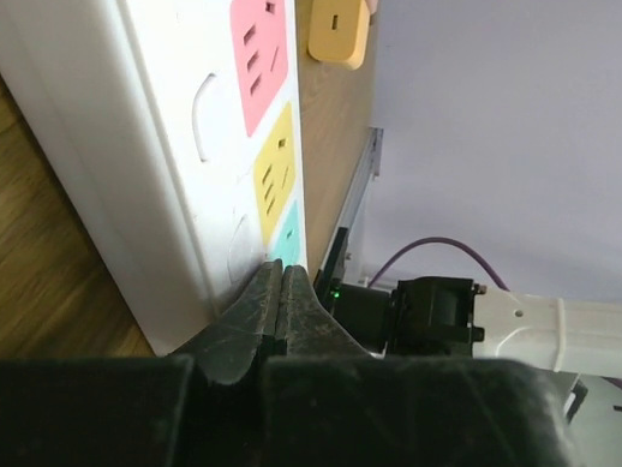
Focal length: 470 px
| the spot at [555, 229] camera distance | 727 millimetres |
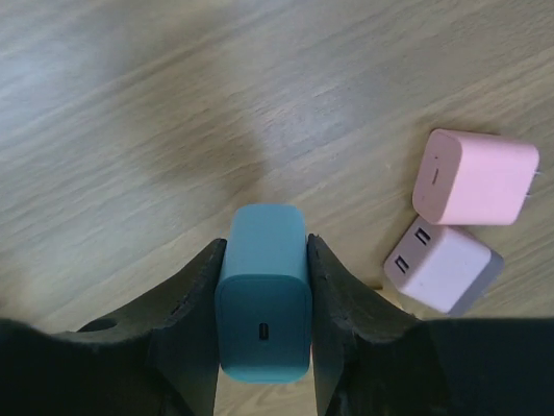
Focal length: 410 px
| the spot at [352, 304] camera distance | 86 millimetres |
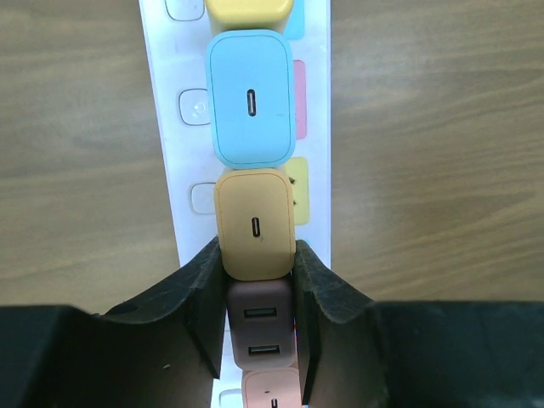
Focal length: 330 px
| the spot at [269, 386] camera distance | 140 millimetres |
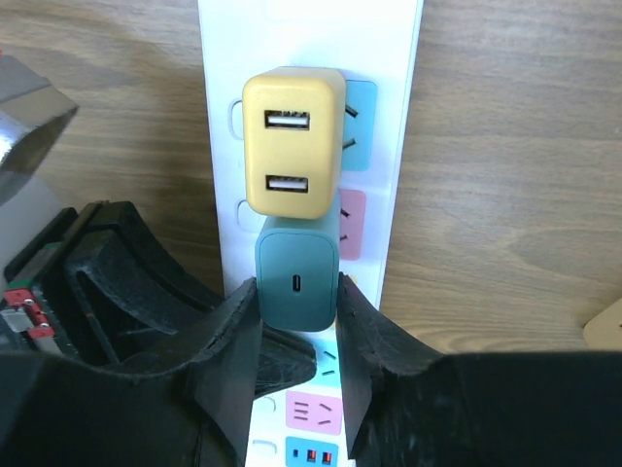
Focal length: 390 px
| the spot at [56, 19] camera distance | 175 millimetres |
